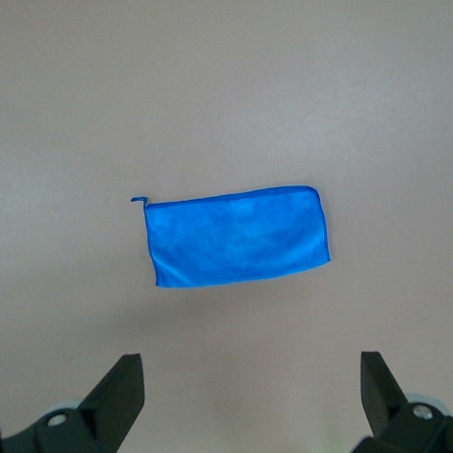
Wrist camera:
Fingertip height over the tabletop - 464 millimetres.
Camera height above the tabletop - 619 millimetres.
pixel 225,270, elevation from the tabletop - 0 millimetres.
